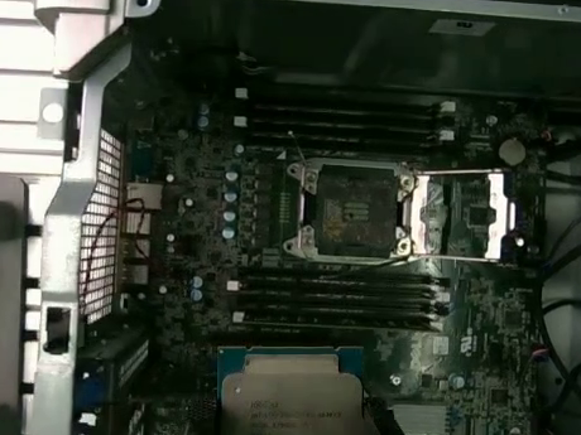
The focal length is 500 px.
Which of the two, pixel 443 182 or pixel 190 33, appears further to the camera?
pixel 443 182

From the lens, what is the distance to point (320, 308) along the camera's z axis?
0.36m

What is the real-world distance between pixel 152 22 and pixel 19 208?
208 millimetres

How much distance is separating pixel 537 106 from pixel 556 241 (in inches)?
4.07

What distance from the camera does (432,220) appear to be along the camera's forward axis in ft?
1.22

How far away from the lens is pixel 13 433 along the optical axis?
35.6 centimetres

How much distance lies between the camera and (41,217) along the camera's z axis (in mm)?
370

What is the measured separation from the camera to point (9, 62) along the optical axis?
0.37 metres

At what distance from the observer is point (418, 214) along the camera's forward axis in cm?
36.4

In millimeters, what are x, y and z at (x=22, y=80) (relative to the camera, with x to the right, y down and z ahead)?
(-206, -106, 372)

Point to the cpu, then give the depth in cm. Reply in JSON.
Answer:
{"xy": [292, 430], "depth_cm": 14.9}

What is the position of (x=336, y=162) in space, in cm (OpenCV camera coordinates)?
(3.3, -4.0, 36.9)

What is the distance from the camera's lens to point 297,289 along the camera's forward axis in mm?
363

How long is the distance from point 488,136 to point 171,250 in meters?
0.25

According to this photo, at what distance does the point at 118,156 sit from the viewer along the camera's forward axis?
315 mm

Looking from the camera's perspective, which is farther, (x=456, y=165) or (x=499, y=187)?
(x=456, y=165)

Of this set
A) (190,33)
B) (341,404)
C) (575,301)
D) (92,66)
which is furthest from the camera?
(575,301)

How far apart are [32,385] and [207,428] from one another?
299mm
